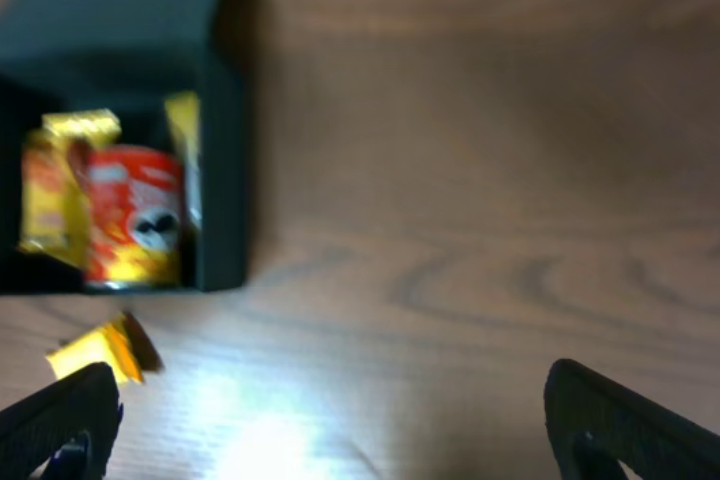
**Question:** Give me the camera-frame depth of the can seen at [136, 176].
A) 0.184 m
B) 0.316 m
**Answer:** B

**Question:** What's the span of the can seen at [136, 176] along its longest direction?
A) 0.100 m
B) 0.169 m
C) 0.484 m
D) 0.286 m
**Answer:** A

